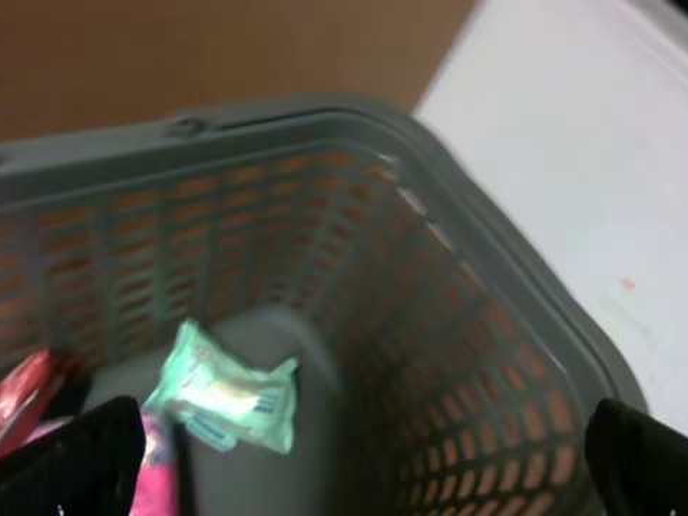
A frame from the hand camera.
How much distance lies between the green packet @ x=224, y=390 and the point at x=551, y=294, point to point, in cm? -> about 27.5 cm
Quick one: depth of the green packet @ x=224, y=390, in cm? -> about 39.8 cm
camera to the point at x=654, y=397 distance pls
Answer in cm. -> about 53.0 cm
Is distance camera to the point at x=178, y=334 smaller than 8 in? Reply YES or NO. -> NO
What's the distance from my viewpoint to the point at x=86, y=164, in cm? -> about 21.3 cm
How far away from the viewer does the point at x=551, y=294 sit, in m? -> about 0.260 m
